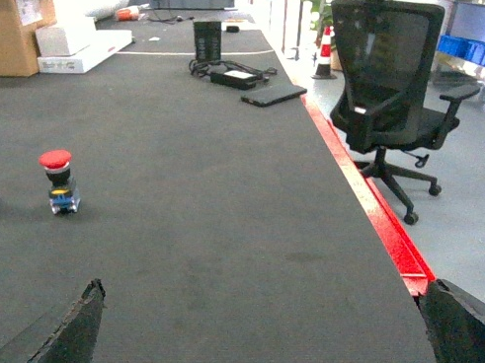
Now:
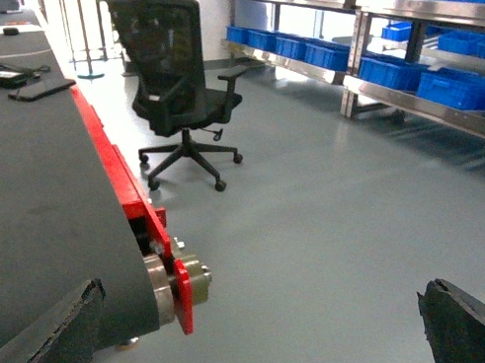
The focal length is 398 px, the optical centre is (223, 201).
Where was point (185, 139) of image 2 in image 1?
[378, 158]
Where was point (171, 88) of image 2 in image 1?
[382, 102]
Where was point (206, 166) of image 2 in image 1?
[398, 192]
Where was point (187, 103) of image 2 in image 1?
[394, 120]
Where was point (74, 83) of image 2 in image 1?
[305, 91]
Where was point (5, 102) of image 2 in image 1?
[239, 104]
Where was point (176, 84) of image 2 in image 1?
[390, 98]
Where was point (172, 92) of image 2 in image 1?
[382, 106]
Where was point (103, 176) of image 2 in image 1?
[363, 222]
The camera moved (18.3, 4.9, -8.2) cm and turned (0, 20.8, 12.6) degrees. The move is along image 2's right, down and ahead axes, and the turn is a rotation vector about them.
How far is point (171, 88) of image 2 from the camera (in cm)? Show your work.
In image 1: (382, 102)
Lens distortion: small
With the camera's turn undone = (382, 102) rotated by (0, -20.8, -12.6) degrees = (208, 93)
Disparity in x = 208 - 171 = 37 px
Pixels from centre = 208 - 223 = -15 px
Depth = (focal length * move right - pixels from centre * move ahead) / disparity = (398 * 18.3 - (-15) * (-8.2)) / 37 = (7283.4 - 123) / 37 = 7160.4 / 37 = 193.5 cm
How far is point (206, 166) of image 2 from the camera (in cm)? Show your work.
In image 1: (398, 192)
Lens distortion: small
With the camera's turn undone = (398, 192) rotated by (0, -20.8, -12.6) degrees = (239, 173)
Disparity in x = 239 - 206 = 33 px
Pixels from centre = 239 - 223 = 16 px
Depth = (focal length * move right - pixels from centre * move ahead) / disparity = (398 * 18.3 - 16 * (-8.2)) / 33 = (7283.4 - (-131.2)) / 33 = 7414.6 / 33 = 224.7 cm
